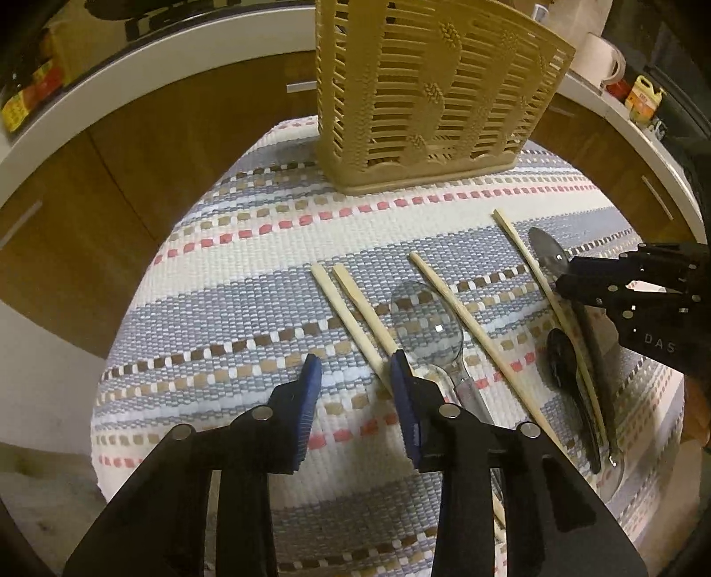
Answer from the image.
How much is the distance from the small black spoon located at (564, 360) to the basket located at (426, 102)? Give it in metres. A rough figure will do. About 0.17 m.
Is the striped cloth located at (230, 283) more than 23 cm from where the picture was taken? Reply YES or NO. NO.
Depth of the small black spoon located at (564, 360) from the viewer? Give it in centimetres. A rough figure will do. About 12 cm.
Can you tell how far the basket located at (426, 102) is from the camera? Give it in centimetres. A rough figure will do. About 12 cm.
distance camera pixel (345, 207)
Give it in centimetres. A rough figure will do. About 17 cm.
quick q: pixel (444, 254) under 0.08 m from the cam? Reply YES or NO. NO.
